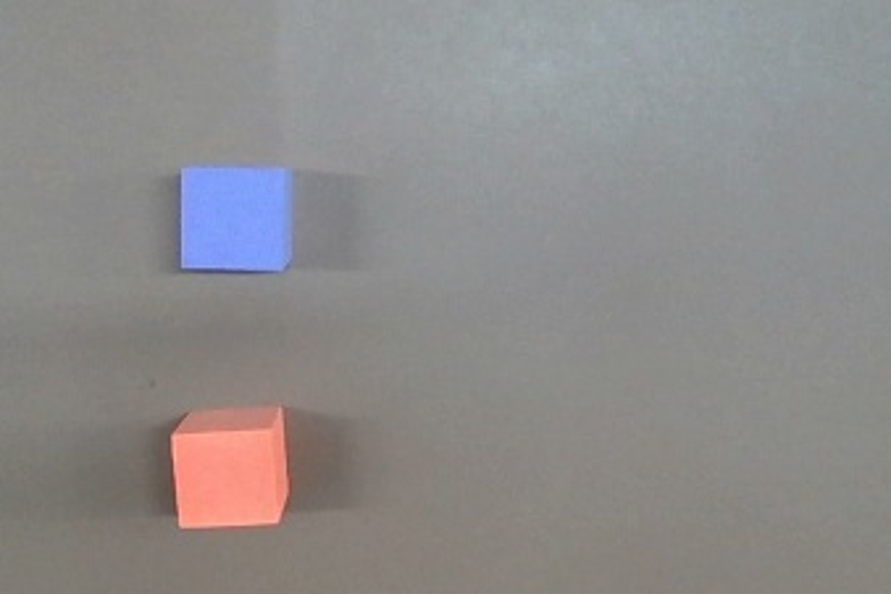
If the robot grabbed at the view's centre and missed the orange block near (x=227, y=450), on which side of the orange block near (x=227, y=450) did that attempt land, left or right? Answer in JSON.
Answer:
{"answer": "right"}
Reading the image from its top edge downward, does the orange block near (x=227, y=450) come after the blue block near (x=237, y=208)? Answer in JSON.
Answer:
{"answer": "yes"}
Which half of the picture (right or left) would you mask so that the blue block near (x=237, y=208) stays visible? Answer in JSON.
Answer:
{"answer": "right"}
